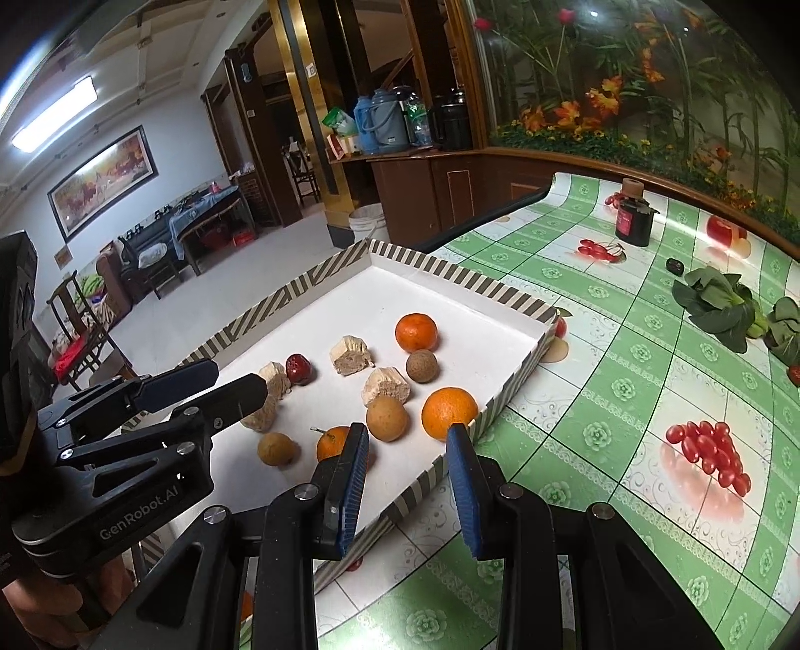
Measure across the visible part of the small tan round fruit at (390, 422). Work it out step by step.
Physical size: about 2.7 cm
Endpoints: (371, 403), (402, 434)
Size in the image = sqrt((402 - 371)^2 + (434 - 403)^2) = 44 px
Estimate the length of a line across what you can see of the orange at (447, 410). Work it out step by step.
Physical size: about 3.3 cm
Endpoints: (423, 427), (470, 395)
Size in the image = sqrt((470 - 423)^2 + (427 - 395)^2) = 57 px
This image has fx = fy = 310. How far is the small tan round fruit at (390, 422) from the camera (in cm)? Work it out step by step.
Distance from the camera = focal length * physical size / size in the image = 310 * 2.7 / 44 = 19.0 cm
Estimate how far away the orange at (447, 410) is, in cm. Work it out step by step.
Distance from the camera = focal length * physical size / size in the image = 310 * 3.3 / 57 = 17.9 cm
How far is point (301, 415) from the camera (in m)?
0.22
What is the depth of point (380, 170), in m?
1.40
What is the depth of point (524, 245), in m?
0.36
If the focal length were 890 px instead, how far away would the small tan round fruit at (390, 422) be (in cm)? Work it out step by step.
Distance from the camera = focal length * physical size / size in the image = 890 * 2.7 / 44 = 54.6 cm
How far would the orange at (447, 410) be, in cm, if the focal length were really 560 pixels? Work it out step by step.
Distance from the camera = focal length * physical size / size in the image = 560 * 3.3 / 57 = 32.4 cm
